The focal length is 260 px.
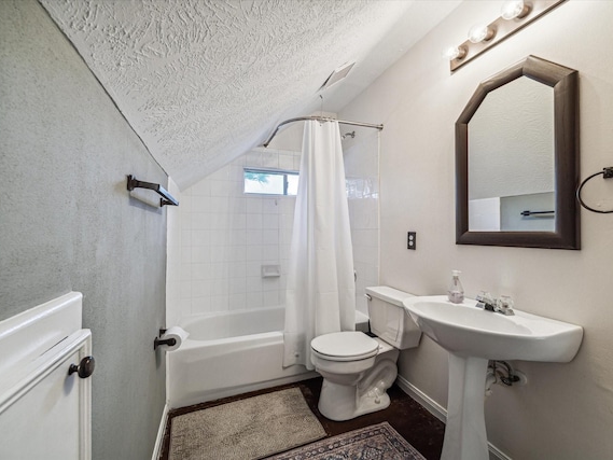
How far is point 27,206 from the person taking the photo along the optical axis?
1.23 ft

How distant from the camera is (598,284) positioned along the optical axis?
98cm

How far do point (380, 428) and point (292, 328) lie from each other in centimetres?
81

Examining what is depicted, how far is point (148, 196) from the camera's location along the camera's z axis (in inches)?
41.5

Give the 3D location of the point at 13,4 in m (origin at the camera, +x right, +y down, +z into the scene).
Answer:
(-0.38, -0.29, 0.33)

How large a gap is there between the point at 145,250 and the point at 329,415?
1.45 m

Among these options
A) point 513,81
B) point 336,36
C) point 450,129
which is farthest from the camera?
point 450,129

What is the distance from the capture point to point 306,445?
1.42 metres

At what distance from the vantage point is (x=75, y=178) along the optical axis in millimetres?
505

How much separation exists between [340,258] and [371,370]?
80cm

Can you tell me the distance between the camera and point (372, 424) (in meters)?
1.58

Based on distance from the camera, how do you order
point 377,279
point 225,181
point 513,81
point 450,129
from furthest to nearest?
point 225,181
point 377,279
point 450,129
point 513,81

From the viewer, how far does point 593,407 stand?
996 millimetres

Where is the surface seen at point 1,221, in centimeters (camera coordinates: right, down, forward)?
(-39, -1, 33)

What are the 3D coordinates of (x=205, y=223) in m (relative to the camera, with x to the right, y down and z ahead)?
(-1.00, -0.06, 2.54)

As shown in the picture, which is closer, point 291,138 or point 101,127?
point 101,127

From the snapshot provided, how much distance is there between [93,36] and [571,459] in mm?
1993

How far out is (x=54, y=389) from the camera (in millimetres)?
429

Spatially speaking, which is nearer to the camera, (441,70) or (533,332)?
(533,332)

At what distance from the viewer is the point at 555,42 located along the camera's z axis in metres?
1.11

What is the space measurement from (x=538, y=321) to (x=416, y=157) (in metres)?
1.16

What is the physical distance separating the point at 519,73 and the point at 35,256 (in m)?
1.80
